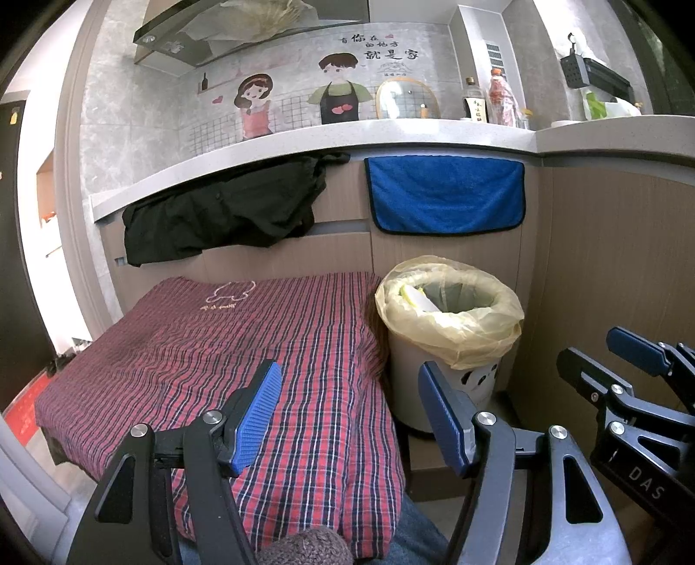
Q1. Camera-wise, the red plaid cloth at x=216, y=348 or the white trash bin at x=406, y=374, which is closer?
A1. The red plaid cloth

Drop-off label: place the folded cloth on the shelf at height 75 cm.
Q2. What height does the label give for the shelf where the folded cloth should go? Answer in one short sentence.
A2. The label gives a shelf height of 75 cm.

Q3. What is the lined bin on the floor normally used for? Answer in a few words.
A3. Holding rubbish

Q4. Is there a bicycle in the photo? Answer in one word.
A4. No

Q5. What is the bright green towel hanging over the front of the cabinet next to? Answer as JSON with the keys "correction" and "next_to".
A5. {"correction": "The towel is blue, not bright green.", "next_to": "a dark cloth or garment"}

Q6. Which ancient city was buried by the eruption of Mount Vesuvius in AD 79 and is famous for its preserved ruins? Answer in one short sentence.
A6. The city was Pompeii.

